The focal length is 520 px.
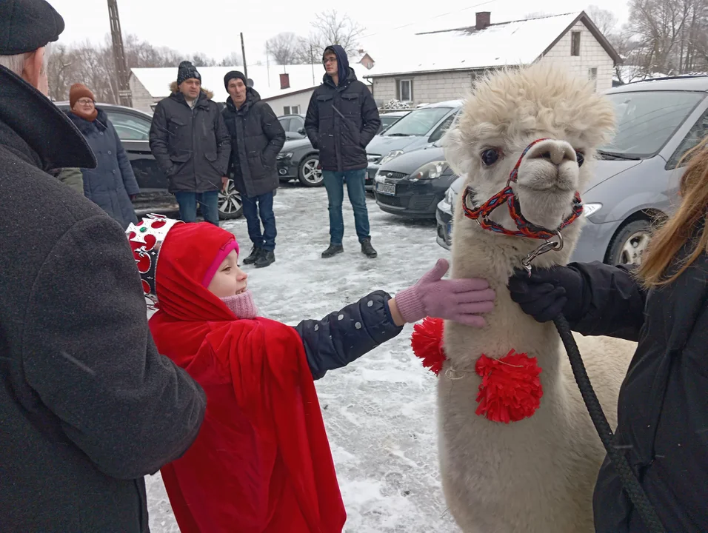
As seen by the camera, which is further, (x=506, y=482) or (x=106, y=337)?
(x=506, y=482)

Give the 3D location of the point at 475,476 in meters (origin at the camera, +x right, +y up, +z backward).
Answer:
(0.34, -0.59, -1.46)

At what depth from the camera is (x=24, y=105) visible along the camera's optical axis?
0.90 m

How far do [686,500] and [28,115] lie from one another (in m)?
1.44

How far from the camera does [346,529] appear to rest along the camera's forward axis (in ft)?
7.52

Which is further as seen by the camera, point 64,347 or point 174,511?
point 174,511

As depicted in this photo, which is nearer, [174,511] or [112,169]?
[174,511]

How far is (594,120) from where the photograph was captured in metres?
1.38

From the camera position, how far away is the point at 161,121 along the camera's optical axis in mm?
5406

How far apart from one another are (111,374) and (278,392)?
63 cm

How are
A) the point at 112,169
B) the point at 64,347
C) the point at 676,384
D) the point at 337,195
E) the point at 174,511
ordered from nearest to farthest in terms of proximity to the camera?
the point at 64,347 < the point at 676,384 < the point at 174,511 < the point at 112,169 < the point at 337,195

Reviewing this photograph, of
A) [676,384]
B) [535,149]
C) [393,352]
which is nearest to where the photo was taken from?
[676,384]

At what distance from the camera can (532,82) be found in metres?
1.39

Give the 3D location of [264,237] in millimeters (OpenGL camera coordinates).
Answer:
(-1036, 340, -6004)

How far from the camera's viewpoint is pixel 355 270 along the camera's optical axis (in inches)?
218

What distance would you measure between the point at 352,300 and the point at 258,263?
1.62 meters

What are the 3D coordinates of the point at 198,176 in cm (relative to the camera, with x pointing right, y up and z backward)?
(-167, 97, -555)

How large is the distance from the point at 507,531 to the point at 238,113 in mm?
5213

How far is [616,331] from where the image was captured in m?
1.53

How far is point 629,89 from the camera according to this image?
5086mm

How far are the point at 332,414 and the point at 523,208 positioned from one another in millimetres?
2202

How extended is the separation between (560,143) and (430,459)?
1.97 metres

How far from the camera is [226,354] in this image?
4.64ft
